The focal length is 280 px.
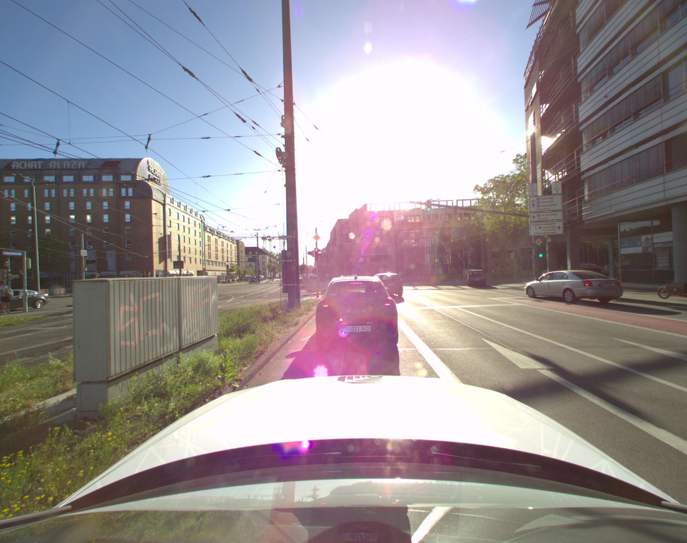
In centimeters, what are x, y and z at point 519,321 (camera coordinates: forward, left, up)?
(796, -521, -147)

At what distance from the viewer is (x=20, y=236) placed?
61.6 metres

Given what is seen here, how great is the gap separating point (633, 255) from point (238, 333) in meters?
23.3

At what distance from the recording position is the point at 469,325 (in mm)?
7644

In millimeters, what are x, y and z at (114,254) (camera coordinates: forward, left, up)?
(57084, 45003, 3309)

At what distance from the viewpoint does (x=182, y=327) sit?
14.2 ft

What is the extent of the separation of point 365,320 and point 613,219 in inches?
794

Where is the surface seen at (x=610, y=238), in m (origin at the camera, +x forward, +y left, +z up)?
(24.84, -25.16, 3.07)

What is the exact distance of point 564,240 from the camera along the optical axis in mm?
25244

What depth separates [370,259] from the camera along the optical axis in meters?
76.3

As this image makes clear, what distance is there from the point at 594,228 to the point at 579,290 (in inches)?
580

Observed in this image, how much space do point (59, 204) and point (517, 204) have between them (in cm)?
8929

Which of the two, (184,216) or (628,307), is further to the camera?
(184,216)

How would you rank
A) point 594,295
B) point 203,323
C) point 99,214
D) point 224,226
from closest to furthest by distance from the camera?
point 203,323, point 594,295, point 224,226, point 99,214

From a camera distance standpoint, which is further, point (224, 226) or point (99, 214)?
point (99, 214)

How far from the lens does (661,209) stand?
45.7 feet

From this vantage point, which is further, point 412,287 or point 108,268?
point 108,268

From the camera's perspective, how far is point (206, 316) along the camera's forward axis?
5025 mm

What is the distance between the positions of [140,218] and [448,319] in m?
71.7

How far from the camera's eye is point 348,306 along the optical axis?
5.42 metres

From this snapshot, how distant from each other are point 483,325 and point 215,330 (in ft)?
21.7

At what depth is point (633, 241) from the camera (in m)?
16.7

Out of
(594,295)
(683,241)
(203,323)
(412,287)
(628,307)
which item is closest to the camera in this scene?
(203,323)
